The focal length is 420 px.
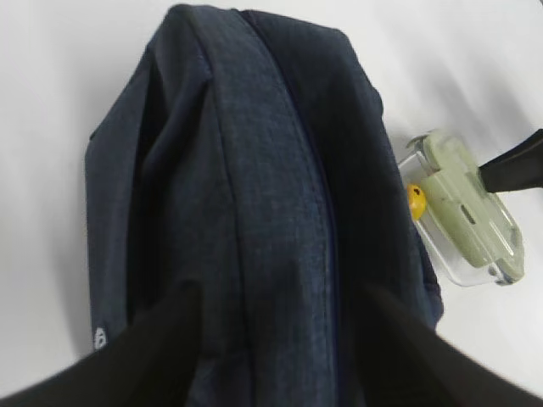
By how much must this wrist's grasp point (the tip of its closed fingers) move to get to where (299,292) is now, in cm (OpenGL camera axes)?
(0.6, 0.2, -1.8)

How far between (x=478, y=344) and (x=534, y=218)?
181mm

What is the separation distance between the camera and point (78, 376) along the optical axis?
0.069 metres

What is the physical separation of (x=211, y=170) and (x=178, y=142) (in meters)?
0.038

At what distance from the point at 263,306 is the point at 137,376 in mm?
61

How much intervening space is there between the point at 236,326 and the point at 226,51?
0.324ft

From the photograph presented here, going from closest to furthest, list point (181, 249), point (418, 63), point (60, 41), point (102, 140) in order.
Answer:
1. point (181, 249)
2. point (102, 140)
3. point (60, 41)
4. point (418, 63)

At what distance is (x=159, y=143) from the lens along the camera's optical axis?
18.4cm

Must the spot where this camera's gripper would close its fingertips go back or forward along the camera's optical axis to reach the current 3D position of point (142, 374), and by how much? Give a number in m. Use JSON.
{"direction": "back", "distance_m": 0.050}

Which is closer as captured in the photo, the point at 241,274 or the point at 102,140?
the point at 241,274

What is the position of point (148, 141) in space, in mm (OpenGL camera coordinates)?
(-59, 23, -200)

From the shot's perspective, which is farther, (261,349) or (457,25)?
(457,25)

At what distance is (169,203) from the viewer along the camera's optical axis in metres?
0.182

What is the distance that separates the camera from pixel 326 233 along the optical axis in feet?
0.503

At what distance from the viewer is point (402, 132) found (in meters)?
0.446

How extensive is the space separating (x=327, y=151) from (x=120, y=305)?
0.108 meters

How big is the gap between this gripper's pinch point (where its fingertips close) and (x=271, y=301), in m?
0.010

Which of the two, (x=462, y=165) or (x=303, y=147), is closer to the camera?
(x=303, y=147)

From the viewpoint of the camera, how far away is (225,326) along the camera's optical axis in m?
0.126

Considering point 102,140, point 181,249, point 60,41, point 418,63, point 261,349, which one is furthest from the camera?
point 418,63

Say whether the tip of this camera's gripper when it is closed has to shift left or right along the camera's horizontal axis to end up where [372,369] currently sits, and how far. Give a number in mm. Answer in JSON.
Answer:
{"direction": "right", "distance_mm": 22}

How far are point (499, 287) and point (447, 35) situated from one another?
315 millimetres

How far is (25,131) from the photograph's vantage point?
306 millimetres

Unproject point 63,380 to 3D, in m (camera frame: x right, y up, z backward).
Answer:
(-0.034, -0.031, -0.068)

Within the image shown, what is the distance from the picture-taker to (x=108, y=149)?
249mm

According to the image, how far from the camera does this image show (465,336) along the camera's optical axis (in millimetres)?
394

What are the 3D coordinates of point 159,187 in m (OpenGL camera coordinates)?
(-0.052, 0.001, -0.193)
